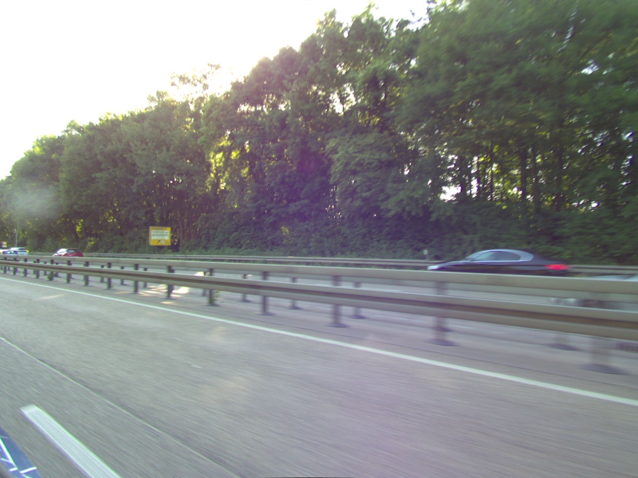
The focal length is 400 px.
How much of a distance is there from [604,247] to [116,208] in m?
57.5

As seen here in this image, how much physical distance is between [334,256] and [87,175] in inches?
1392

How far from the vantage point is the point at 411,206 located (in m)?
22.7

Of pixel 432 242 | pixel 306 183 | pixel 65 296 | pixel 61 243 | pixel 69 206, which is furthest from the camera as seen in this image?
pixel 61 243

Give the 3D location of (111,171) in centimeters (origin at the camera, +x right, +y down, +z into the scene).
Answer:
(-2269, -716, 4308)

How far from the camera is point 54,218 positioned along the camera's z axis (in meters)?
55.6

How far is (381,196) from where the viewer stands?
79.6 feet

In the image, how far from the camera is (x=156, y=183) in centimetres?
4028

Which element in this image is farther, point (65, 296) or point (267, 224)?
point (267, 224)

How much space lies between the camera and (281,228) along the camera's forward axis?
3264cm

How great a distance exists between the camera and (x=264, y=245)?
3521 centimetres

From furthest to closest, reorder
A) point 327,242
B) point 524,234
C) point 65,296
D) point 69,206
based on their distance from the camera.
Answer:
point 69,206 → point 327,242 → point 524,234 → point 65,296

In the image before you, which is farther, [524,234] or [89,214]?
[89,214]

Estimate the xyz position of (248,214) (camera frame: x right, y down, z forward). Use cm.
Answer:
(-636, -213, 3563)

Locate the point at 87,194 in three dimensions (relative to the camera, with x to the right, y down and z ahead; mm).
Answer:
(-27750, -5176, 47068)

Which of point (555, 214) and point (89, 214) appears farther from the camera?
point (89, 214)

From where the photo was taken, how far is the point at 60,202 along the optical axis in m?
52.8

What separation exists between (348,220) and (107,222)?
138ft

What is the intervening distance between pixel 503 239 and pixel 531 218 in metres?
1.73

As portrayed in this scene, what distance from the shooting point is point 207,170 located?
41.9 meters

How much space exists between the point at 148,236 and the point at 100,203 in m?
6.97

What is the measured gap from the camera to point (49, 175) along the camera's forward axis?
57012 mm

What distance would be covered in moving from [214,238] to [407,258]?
23739 millimetres
